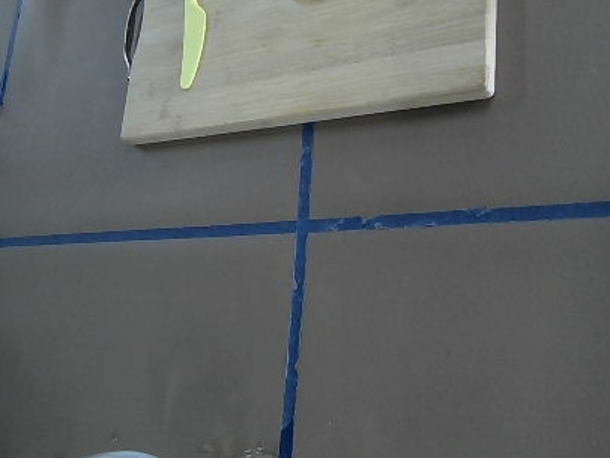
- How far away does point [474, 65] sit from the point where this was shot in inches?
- 18.5 inches.
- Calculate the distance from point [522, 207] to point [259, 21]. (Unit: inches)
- 10.5 inches.
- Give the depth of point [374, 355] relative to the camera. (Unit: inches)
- 18.7 inches.
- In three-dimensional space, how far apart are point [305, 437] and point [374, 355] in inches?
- 3.0 inches.
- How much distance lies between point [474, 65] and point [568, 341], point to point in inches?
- 7.4 inches.
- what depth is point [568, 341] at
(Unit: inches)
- 16.5 inches.
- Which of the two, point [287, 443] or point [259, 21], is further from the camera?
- Point [259, 21].
